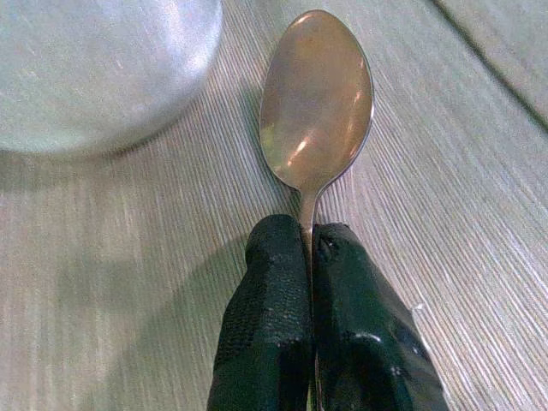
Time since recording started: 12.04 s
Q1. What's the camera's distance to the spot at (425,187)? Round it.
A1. The depth is 0.12 m.

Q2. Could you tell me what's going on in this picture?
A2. Two black gripper fingers are lined up with the handle of a metal spoon on a ribbed greyish surface, with part of a rounded silvery object at the top left.

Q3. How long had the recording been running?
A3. 12.04 s

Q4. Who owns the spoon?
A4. The photo can't tell us who owns it.

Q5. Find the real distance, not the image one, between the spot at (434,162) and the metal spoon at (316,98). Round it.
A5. approx 0.05 m

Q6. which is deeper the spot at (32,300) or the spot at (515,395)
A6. The spot at (32,300) lies farther out.

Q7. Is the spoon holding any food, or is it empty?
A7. The spoon is empty.

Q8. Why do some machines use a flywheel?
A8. A flywheel stores rotational energy, which helps keep the machine's speed steady.

